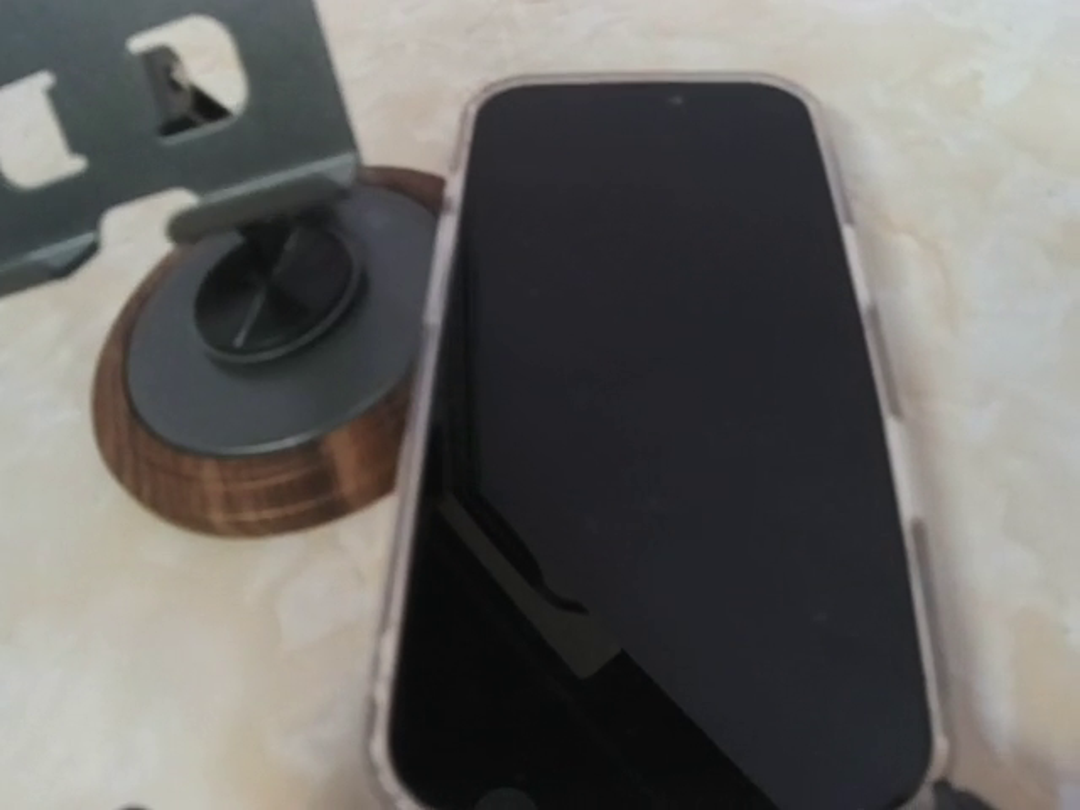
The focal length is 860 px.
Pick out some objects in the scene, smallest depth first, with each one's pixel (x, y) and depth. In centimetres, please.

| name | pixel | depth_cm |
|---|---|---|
| black smartphone | [657, 529] | 11.8 |
| gray metal phone stand | [274, 353] | 15.5 |

